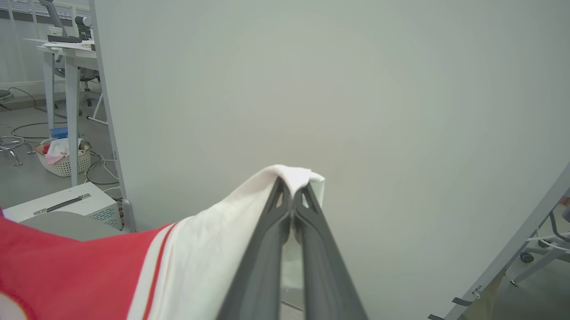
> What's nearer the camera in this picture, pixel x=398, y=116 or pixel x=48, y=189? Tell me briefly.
Pixel x=398, y=116 is closer to the camera.
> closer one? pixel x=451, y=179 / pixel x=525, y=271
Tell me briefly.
Pixel x=451, y=179.
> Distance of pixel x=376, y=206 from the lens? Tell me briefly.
That's 0.530 metres.
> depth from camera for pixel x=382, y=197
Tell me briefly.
Maybe 0.517 metres.
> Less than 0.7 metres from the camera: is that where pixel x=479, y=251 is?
Yes
